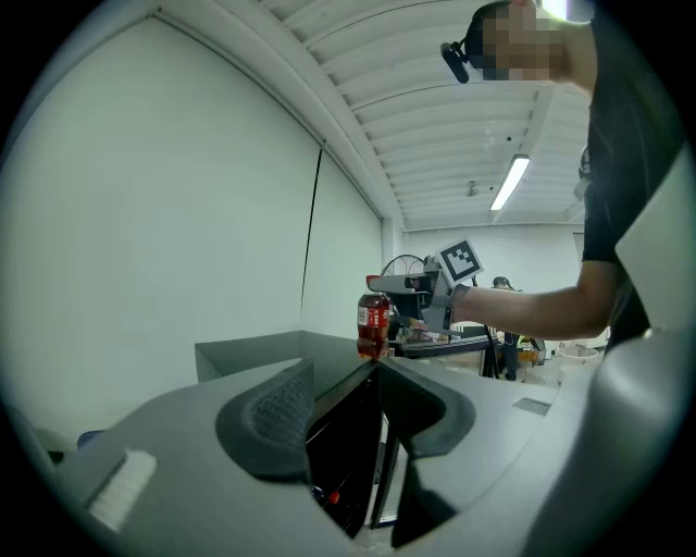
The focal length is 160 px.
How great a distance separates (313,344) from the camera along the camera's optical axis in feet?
1.358

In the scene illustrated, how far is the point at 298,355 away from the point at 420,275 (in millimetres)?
287

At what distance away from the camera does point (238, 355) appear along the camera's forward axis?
27.6 cm

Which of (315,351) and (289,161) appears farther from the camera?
(289,161)

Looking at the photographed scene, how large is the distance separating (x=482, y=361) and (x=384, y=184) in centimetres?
245.8

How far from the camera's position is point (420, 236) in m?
3.477

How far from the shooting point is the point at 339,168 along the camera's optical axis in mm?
1572

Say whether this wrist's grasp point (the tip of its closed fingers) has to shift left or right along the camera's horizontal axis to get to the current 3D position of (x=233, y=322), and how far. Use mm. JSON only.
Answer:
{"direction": "left", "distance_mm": 549}

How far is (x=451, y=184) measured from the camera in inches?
83.43

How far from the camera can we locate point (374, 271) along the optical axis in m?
2.460

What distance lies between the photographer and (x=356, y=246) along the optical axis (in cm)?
190.1

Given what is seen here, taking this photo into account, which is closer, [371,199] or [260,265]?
[260,265]

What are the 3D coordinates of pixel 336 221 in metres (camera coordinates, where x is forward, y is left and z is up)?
(1.517, 0.110, 0.544)

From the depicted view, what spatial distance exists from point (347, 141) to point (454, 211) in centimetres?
268.6

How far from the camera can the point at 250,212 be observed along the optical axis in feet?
2.466

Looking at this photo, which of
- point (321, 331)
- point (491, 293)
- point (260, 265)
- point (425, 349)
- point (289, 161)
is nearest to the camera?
point (491, 293)

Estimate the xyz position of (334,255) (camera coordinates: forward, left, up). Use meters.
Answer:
(1.485, 0.125, 0.211)

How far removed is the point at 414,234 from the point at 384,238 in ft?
3.858

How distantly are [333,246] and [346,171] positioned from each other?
0.930m

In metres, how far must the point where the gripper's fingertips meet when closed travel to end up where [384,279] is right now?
0.175

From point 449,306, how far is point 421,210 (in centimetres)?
340.4

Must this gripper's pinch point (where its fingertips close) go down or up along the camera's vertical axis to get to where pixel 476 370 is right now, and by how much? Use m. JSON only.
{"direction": "down", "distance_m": 0.251}

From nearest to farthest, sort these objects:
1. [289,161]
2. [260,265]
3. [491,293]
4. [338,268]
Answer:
[491,293]
[260,265]
[289,161]
[338,268]

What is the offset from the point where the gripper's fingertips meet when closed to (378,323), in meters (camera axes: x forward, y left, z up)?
(0.159, -0.044, -0.024)

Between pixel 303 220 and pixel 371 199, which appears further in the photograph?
pixel 371 199

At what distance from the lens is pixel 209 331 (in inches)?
22.20

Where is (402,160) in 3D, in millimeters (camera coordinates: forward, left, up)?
(1820, -716, 1542)
